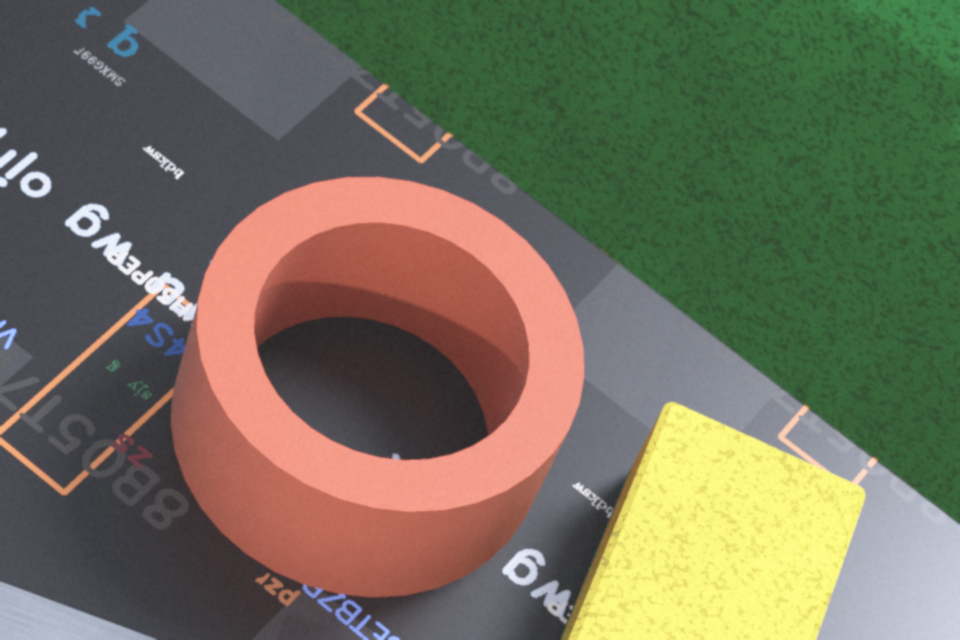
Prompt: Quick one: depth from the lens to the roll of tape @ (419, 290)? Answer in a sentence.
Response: The z-distance from the camera to the roll of tape @ (419, 290) is 84.0 centimetres.

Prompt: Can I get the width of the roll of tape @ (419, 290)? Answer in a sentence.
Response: The roll of tape @ (419, 290) is approximately 10.4 centimetres in width.

